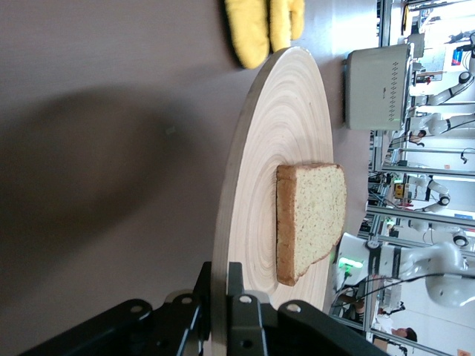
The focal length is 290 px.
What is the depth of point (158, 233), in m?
0.297
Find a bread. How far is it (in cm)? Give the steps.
Location: (315, 218)
Edge pixels: (310, 163), (310, 265)
Size in pixels = 265 - 163 = 102 px
True size ≈ 10.4 cm
Distance = focal length × true size / size in pixels = 290 × 10.4 / 102 = 29.6 cm
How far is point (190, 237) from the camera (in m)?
0.342
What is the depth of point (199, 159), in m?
0.342
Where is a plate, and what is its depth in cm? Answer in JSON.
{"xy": [274, 134], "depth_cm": 23.7}
